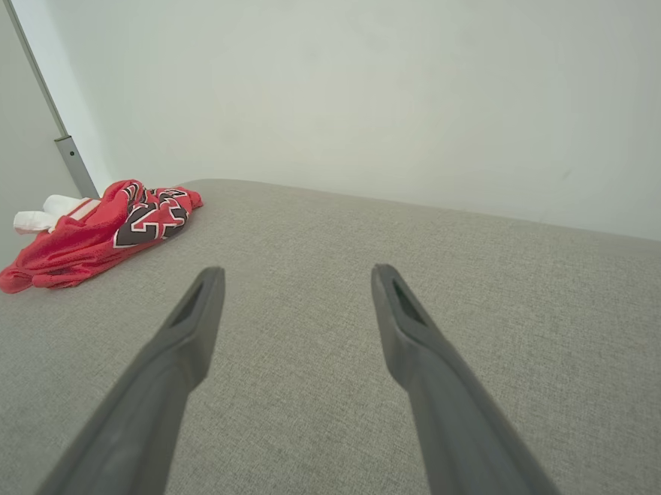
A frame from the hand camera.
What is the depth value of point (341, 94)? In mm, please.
582
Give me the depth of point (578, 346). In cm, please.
22.3
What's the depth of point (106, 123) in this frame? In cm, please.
94.9
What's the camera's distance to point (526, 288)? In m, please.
0.274
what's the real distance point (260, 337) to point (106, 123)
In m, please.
0.974
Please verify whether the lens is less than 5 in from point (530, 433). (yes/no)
No.
